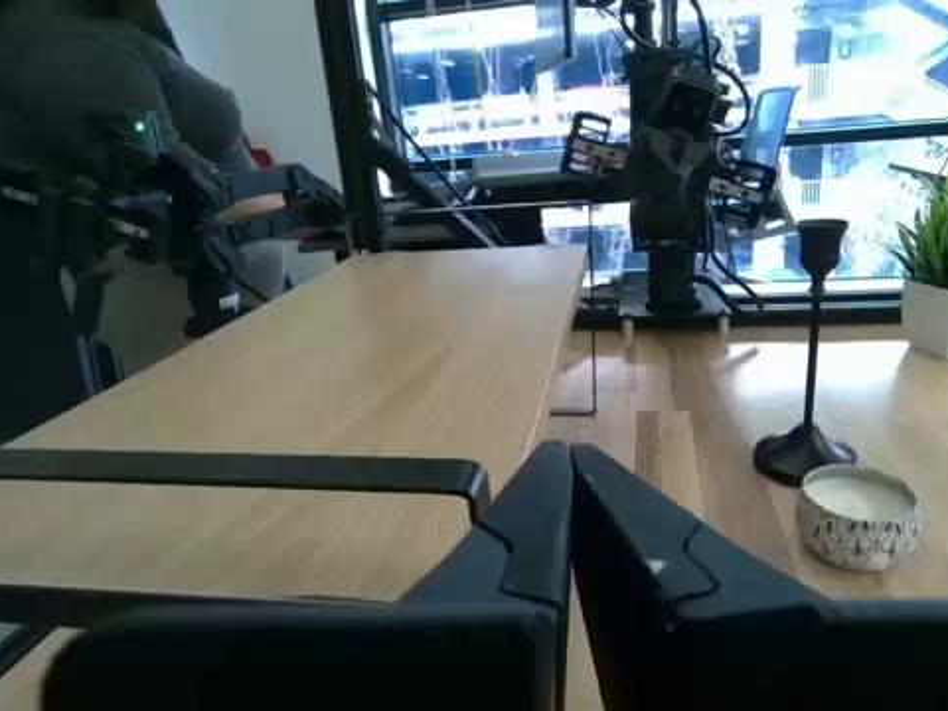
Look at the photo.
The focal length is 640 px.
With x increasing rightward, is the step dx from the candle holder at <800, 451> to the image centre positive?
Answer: no
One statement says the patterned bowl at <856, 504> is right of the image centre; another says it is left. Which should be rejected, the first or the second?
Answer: the second
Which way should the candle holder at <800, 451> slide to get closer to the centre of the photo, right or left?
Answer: left
